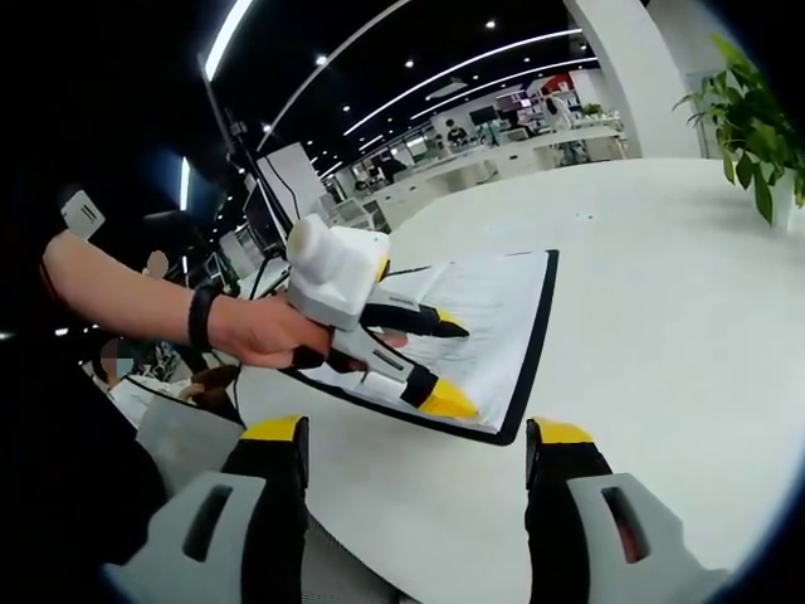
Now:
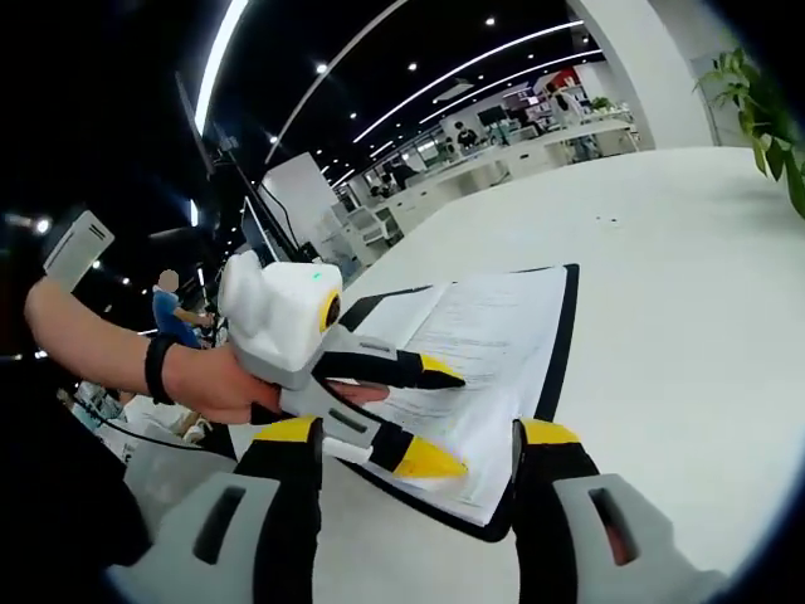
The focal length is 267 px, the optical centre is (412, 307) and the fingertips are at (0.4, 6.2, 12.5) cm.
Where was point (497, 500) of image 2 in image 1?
[503, 416]
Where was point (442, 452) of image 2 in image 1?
[458, 392]
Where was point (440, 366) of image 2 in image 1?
[452, 319]
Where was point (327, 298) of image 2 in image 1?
[384, 259]
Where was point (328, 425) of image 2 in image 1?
[374, 363]
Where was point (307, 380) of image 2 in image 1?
[356, 324]
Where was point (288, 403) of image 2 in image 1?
[340, 342]
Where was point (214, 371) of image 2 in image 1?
[266, 318]
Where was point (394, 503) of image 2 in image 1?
[417, 428]
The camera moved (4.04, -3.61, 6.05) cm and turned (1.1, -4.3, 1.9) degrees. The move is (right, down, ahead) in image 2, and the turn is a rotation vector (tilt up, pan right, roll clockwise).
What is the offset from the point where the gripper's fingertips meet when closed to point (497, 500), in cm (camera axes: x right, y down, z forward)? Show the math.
In image 1: (503, 416)
Lens distortion: too large to triangulate
Depth ≈ 13.3 cm
Right of the camera ≈ 5.5 cm
Down from the camera ≈ 12.5 cm
Offset = (right, down, depth) - fingertips = (5.5, 12.5, 13.3) - (0.4, 6.2, 12.5) = (5.1, 6.3, 0.8) cm
Is that point where the fingertips would close? no
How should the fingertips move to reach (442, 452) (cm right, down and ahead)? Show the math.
In image 1: (458, 392)
Lens distortion: too large to triangulate
Depth ≈ 15.9 cm
Right of the camera ≈ 2.0 cm
Down from the camera ≈ 9.7 cm
Offset = (right, down, depth) - fingertips = (2.0, 9.7, 15.9) - (0.4, 6.2, 12.5) = (1.6, 3.5, 3.4) cm
Is that point where the fingertips would close? no
